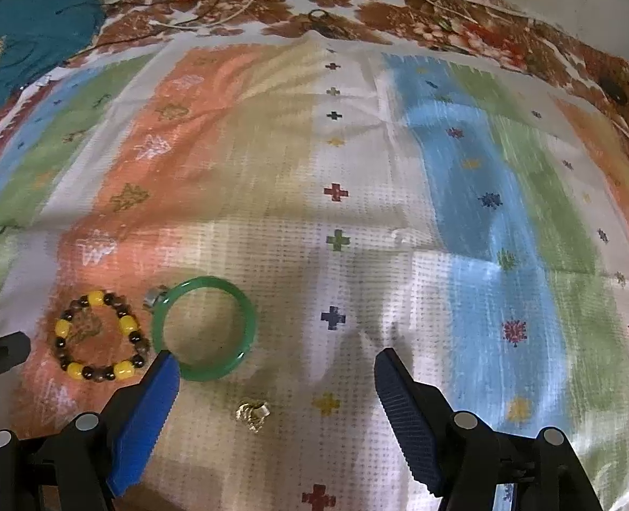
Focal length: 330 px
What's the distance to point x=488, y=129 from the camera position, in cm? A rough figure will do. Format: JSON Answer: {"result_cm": 35}
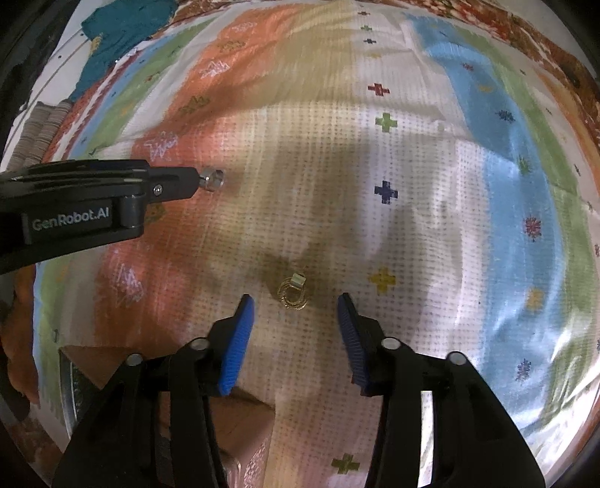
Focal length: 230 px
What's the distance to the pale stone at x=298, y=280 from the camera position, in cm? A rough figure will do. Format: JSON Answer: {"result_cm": 13}
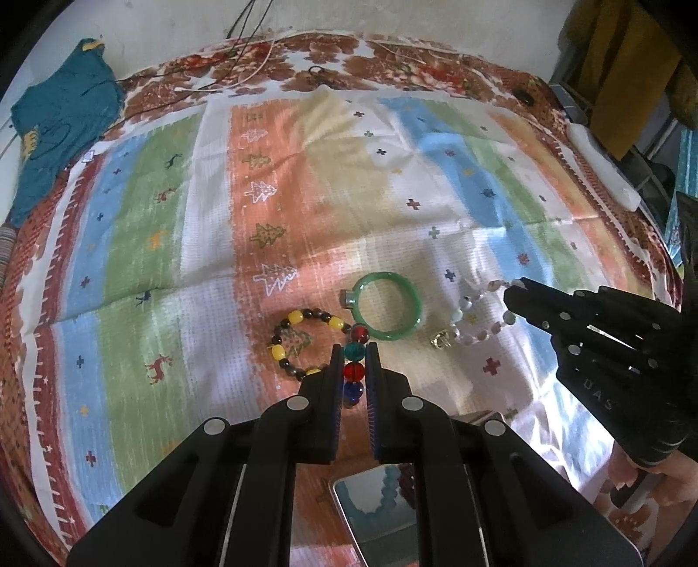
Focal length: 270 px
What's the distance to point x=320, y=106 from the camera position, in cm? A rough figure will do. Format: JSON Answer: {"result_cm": 41}
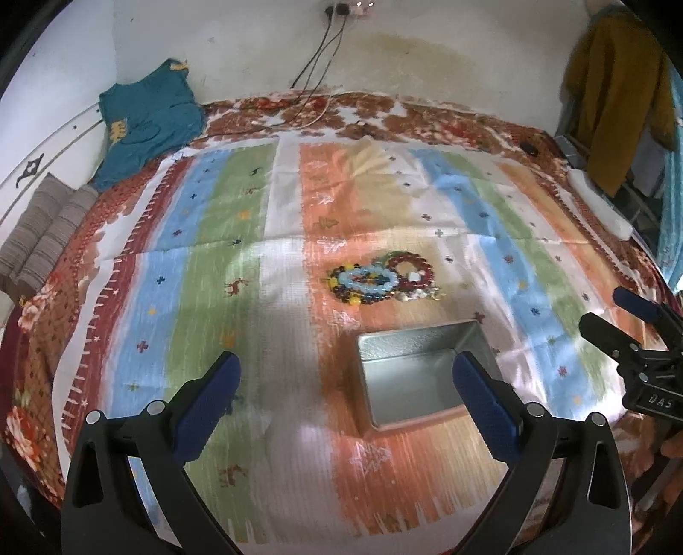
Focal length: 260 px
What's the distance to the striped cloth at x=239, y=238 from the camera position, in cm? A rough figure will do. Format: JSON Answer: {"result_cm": 39}
